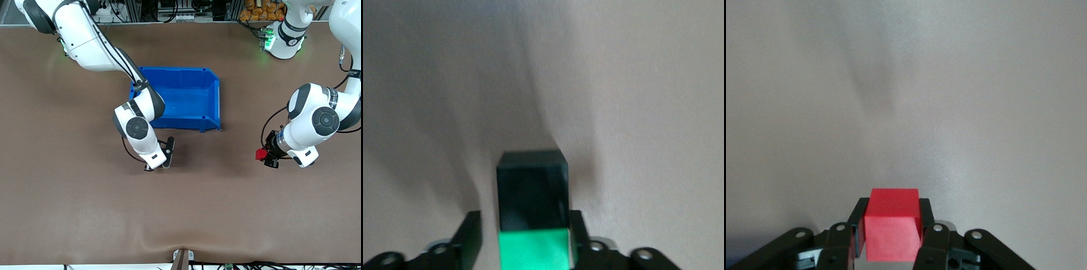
how far is the black cube located at (531, 190) away from the gripper tips
Use centimeters. Return JSON.
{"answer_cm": 4.9}
How far do the fingertips need to slide left or right to match up with the green cube located at (533, 258)? Use centimeters. Return JSON. Count right as positive.
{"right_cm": 0.6}
Can you tell how far the green cube located at (533, 258) is from the camera? Use centimeters. Return JSON.
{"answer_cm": 12.6}
